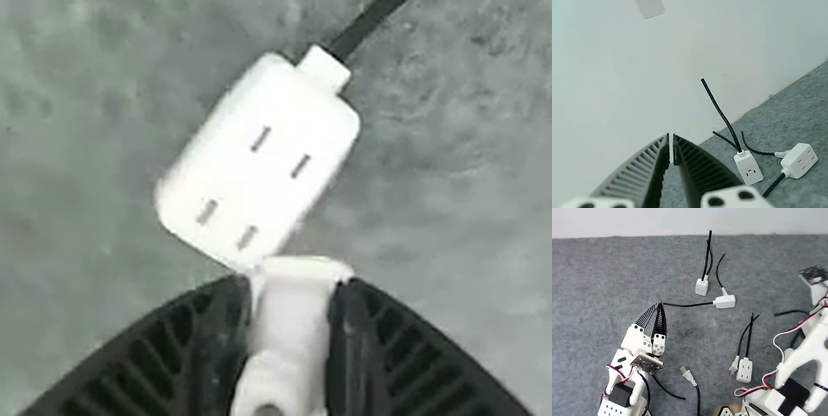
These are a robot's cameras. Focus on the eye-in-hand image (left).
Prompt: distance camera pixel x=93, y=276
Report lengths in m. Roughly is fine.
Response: about 0.26 m

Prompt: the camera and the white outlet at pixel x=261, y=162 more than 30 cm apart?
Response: no

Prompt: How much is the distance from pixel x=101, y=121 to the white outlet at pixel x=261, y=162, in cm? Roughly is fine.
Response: about 4 cm

